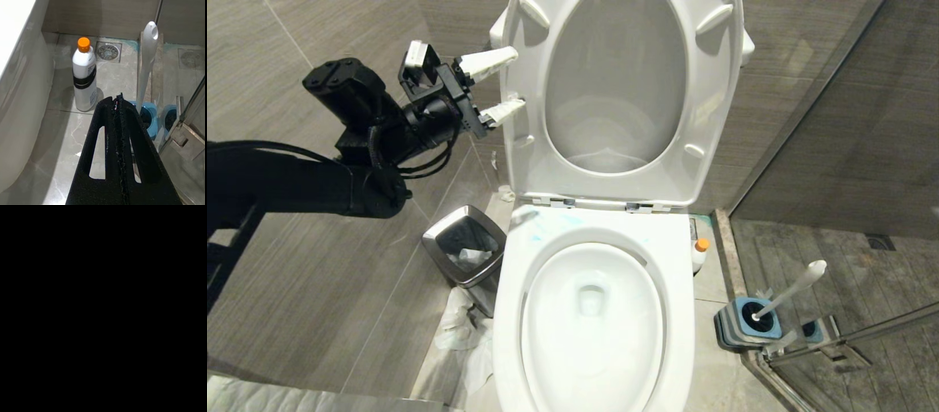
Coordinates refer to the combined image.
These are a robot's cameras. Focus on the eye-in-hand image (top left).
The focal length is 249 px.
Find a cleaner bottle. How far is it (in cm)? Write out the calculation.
Position in the image: (84, 77)
Edges: (72, 74), (96, 73)
Size in the image = sqrt((96 - 72)^2 + (74 - 73)^2) = 24 px
Real size ≈ 6.9 cm
Distance from the camera = focal length * real size / size in the image = 249 * 6.9 / 24 = 71.6 cm
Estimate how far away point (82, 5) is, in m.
0.88
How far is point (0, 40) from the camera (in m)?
0.44
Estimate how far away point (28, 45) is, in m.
0.47
